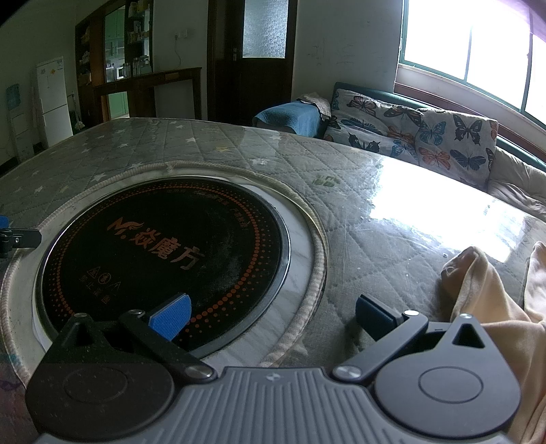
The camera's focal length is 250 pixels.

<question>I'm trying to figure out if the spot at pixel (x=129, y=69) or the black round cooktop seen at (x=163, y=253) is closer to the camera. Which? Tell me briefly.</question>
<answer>The black round cooktop seen at (x=163, y=253) sits closer.</answer>
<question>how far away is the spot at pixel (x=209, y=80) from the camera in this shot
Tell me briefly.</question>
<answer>Maybe 2.01 m.</answer>
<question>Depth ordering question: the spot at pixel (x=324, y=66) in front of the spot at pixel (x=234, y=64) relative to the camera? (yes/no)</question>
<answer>Yes.</answer>
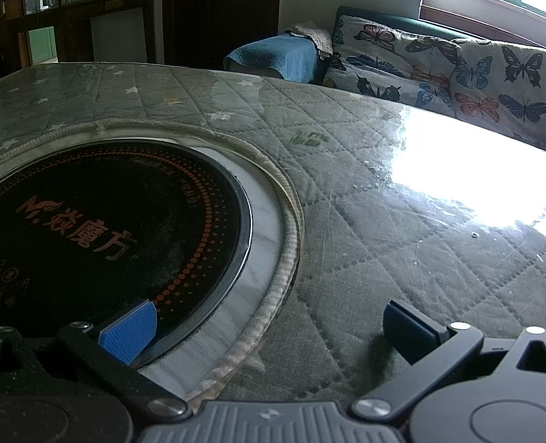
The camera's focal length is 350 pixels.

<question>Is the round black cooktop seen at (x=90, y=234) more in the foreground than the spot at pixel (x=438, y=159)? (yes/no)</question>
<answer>Yes.</answer>
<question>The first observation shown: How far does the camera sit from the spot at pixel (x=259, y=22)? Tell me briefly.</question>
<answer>The camera is 1.76 m from the spot at pixel (x=259, y=22).</answer>
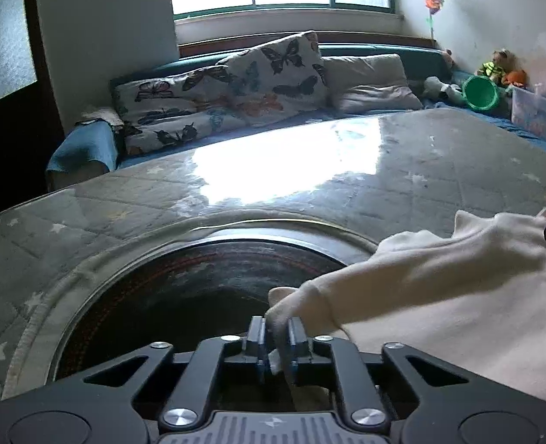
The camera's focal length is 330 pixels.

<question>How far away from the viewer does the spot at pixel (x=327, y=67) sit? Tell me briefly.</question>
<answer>1.70 m or so.</answer>
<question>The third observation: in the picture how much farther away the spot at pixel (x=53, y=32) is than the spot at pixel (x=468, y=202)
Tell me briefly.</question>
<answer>0.95 m.</answer>
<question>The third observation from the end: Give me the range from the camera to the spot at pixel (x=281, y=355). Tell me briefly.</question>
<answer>0.13 m.</answer>
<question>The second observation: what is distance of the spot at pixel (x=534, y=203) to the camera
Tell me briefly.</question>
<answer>Around 0.25 m.</answer>
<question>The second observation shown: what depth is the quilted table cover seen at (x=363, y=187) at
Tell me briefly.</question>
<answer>Looks like 0.25 m.</answer>
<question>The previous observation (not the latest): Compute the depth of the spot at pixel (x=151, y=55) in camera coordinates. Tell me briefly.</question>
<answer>It's about 2.20 m away.</answer>
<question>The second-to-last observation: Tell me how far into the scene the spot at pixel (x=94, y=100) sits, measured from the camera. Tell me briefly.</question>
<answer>That's 0.38 m.</answer>
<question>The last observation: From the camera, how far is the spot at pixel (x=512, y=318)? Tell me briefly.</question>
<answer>The camera is 0.15 m from the spot at pixel (x=512, y=318).</answer>
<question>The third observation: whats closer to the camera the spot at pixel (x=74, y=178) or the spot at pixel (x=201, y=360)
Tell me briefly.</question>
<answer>the spot at pixel (x=201, y=360)</answer>
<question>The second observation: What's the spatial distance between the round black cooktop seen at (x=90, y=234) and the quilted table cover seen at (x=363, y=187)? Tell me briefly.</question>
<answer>Roughly 0.19 m in a straight line.</answer>
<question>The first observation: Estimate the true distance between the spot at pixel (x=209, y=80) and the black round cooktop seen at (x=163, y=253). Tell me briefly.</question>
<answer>About 2.41 m apart.</answer>
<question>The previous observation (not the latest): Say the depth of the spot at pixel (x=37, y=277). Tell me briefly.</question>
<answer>Roughly 0.16 m from the viewpoint.</answer>
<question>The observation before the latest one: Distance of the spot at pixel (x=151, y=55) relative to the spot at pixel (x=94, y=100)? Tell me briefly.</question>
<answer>Looks like 2.20 m.</answer>
